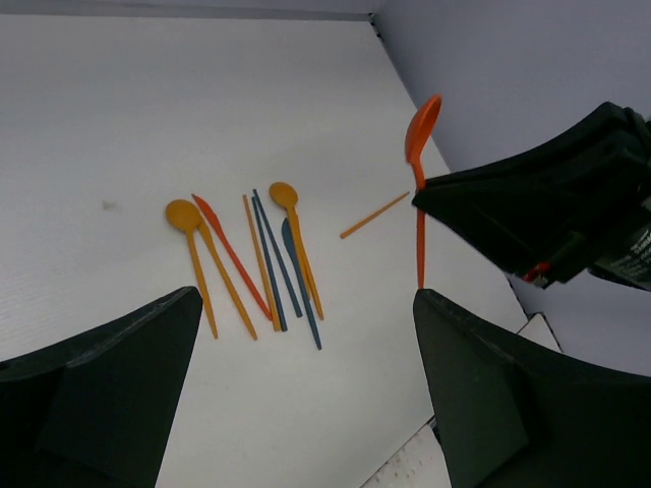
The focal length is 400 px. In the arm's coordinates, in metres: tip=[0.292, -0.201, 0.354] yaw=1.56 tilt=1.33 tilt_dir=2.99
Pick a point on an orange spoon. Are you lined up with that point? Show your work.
Orange spoon: at (423, 122)
Spot straight below the gripper: (148, 375)
Error right in the picture ~ 0.092 m
Error up in the picture ~ 0.136 m
Picture right, in the arm's axes = (cos(yaw), sin(yaw)) = (cos(1.56), sin(1.56)) = (0.011, 1.000)
Picture up, in the arm's axes = (-sin(yaw), cos(yaw)) = (-1.000, 0.011)
Move = error right * picture right + error up * picture up = 0.092 * (0.011, 1.000) + 0.136 * (-1.000, 0.011) = (-0.135, 0.093) m
Goal = tip + move = (0.292, -0.201) + (-0.135, 0.093) = (0.157, -0.108) m
Distance to move = sqrt((-0.135)**2 + 0.093**2) = 0.164 m
Lined up (within 0.02 m)? 0.164 >= 0.02, so no
